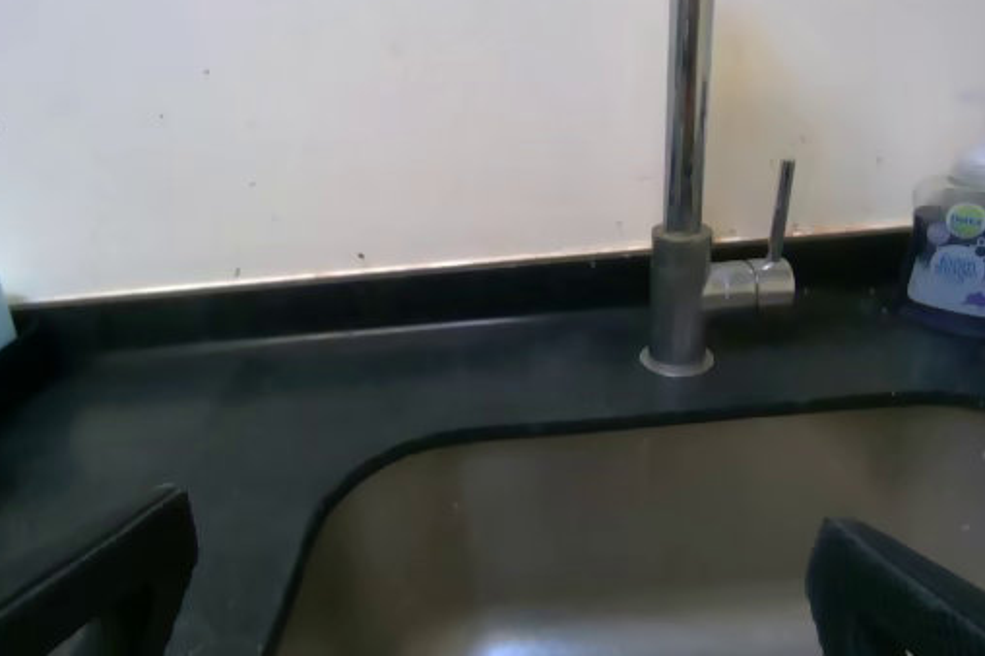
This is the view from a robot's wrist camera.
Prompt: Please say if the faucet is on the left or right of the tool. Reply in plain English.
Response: Should be right.

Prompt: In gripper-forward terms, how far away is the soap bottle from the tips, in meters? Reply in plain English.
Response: 0.323 m.

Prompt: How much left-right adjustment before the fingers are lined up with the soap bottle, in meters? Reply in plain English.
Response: About 0.303 m to the right.

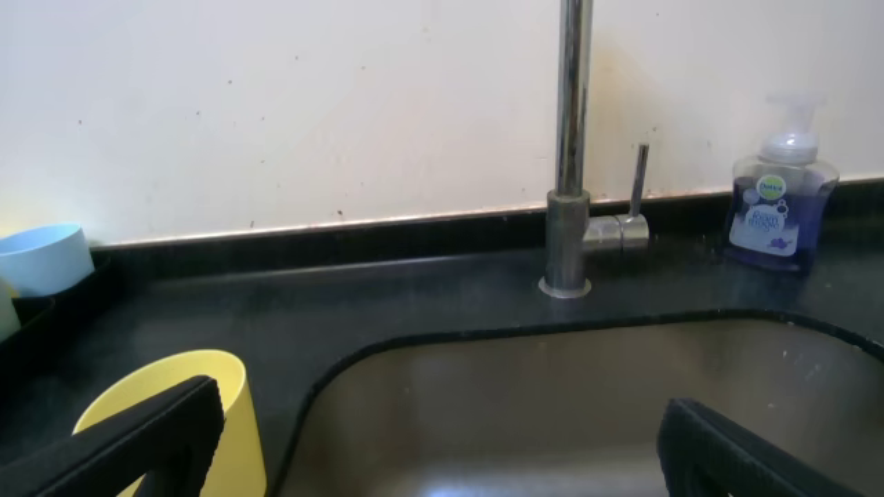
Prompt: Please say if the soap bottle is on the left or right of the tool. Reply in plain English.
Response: Should be right.

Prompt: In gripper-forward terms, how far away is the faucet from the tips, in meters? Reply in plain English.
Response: 0.288 m.

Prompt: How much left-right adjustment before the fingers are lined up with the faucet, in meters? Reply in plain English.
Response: About 0.118 m to the right.

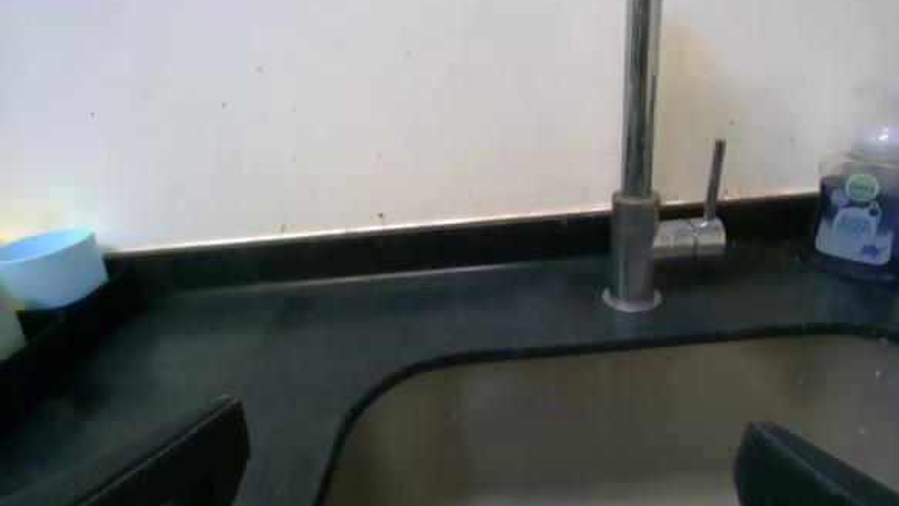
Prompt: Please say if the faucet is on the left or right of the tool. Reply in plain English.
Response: Should be right.

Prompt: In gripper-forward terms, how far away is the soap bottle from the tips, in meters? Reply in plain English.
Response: 0.323 m.

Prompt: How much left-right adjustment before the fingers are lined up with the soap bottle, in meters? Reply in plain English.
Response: About 0.303 m to the right.

